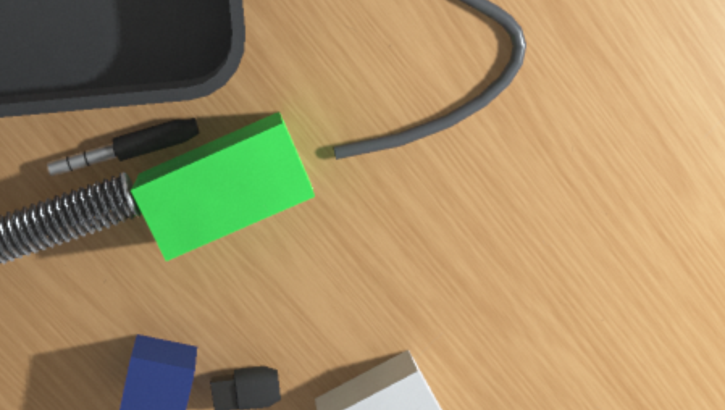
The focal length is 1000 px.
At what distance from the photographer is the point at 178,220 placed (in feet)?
1.296

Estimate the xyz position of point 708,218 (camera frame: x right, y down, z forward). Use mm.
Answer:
(154, 7, 459)

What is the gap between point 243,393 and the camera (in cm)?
43.5

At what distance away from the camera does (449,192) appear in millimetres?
442

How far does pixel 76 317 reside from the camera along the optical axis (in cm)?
43.4

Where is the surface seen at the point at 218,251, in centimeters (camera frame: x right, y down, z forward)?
(-6.3, 2.0, 43.5)

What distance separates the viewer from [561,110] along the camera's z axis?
43.9 centimetres

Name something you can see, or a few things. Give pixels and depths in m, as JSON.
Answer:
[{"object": "plug", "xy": [129, 146], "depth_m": 0.410}, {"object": "block", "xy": [222, 186], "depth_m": 0.394}]

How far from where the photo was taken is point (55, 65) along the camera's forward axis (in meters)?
0.406

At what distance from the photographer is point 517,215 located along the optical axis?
448 mm

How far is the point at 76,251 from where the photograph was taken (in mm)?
427
